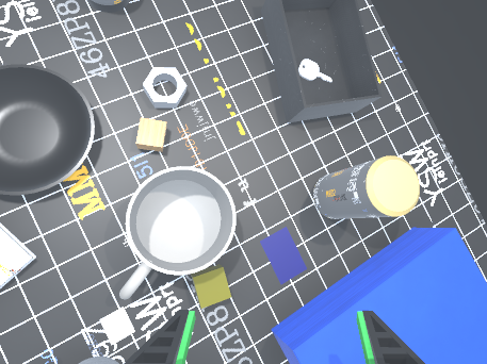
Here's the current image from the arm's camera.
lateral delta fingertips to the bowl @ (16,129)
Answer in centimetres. Left 25.2 cm
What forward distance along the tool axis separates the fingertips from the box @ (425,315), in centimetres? 17.8 cm
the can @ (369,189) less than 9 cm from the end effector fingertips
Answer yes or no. No
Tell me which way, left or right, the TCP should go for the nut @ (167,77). Left
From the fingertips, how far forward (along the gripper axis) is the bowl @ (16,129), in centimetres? 25.1 cm
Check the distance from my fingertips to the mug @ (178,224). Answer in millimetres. 286 mm
